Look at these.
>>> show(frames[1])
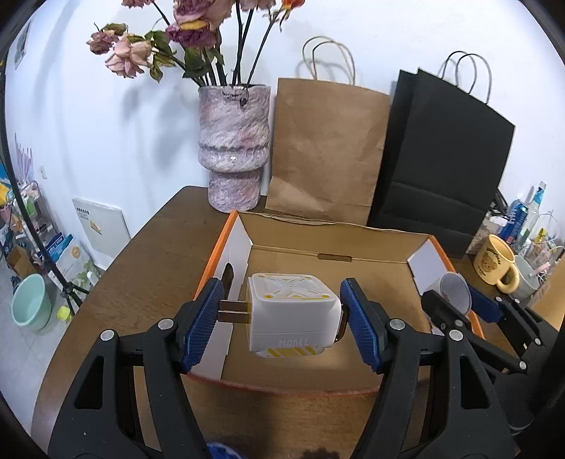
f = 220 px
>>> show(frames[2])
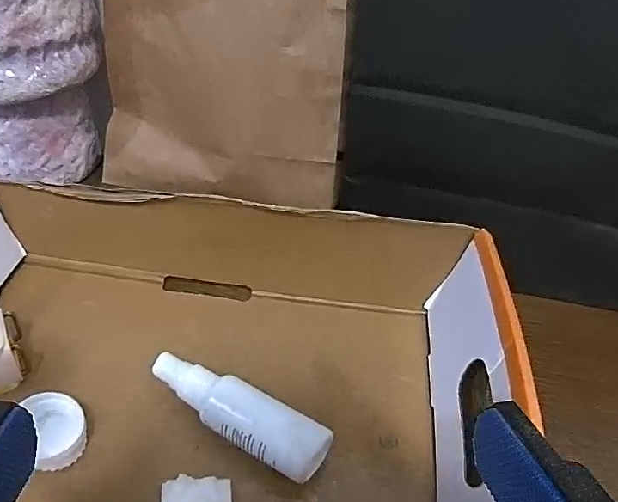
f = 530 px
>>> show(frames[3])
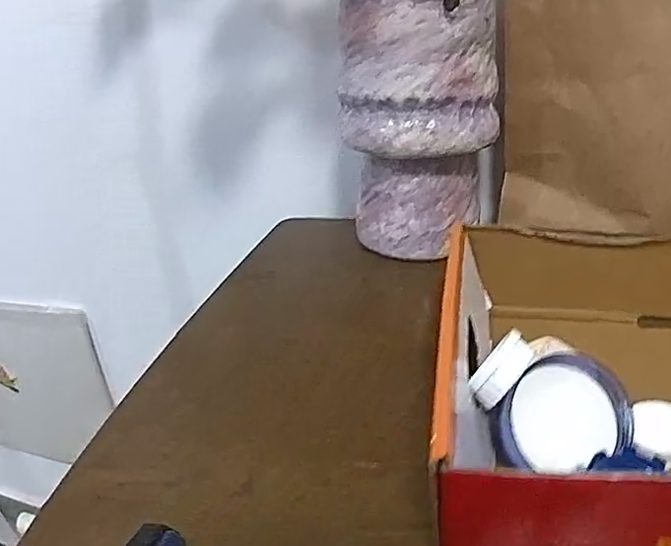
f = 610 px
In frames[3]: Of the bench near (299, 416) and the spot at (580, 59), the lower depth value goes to the bench near (299, 416).
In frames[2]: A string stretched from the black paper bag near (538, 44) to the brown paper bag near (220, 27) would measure 21.6 cm.
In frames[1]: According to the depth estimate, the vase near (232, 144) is 32.0 cm from the camera.
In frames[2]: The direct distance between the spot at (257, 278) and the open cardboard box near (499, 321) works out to 15.4 cm.
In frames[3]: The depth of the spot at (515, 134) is 49.7 cm.
